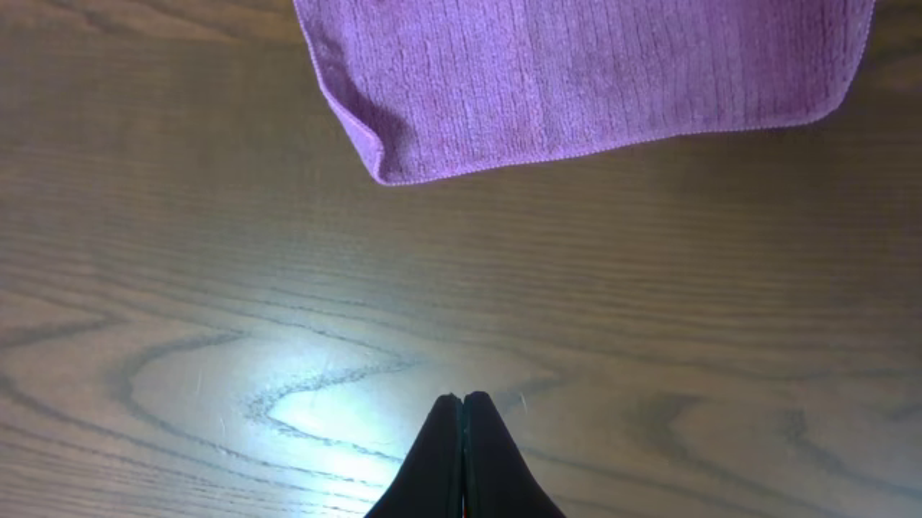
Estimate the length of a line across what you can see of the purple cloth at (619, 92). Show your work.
Physical size ≈ 27.1 cm
Opposite edges: (324, 92), (844, 92)
Apparent size = 844 - 324 = 520 px
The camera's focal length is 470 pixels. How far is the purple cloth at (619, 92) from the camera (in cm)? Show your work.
Depth = focal length · physical size / apparent size = 470 · 27.1 / 520 = 24.5 cm
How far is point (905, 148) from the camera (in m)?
0.250
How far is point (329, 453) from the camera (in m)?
0.286
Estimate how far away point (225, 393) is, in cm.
29.1
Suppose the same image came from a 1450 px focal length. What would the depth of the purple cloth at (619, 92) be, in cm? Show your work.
Depth = focal length · physical size / apparent size = 1450 · 27.1 / 520 = 75.6 cm
